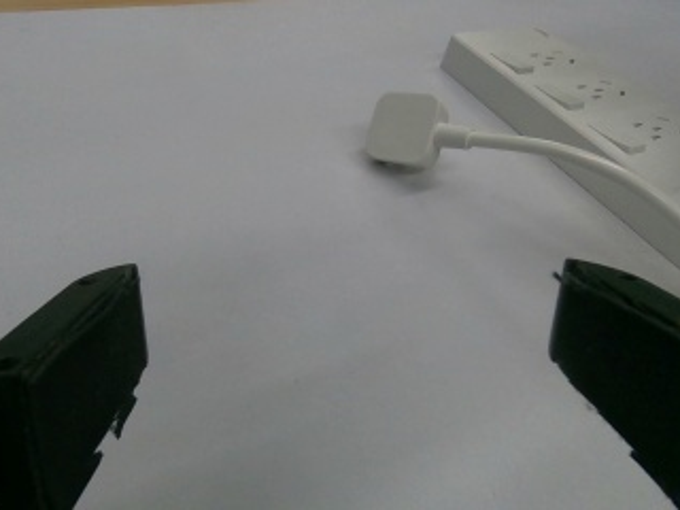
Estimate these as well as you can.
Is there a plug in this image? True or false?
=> True
